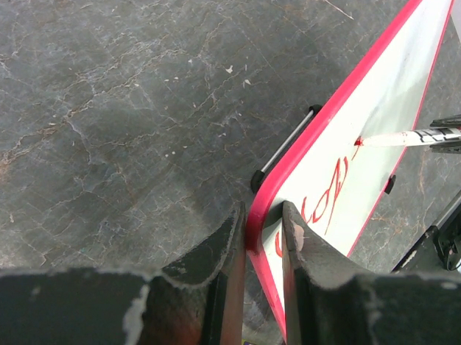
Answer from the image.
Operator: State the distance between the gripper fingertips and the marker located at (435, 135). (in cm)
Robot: 13.1 centimetres.
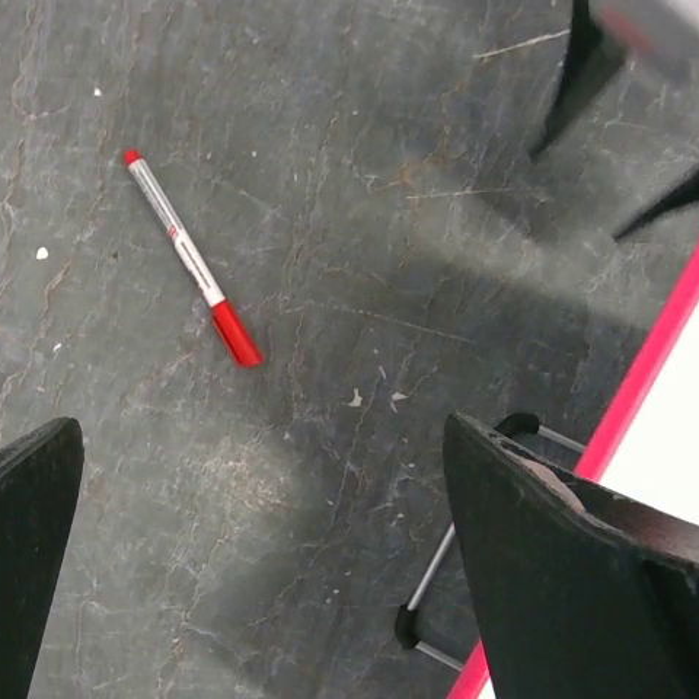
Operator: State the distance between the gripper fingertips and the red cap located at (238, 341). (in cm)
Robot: 21.6 centimetres.
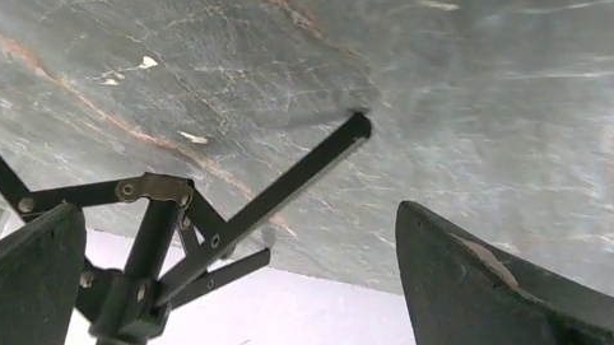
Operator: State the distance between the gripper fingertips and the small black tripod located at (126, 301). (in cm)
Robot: 7.8 centimetres.
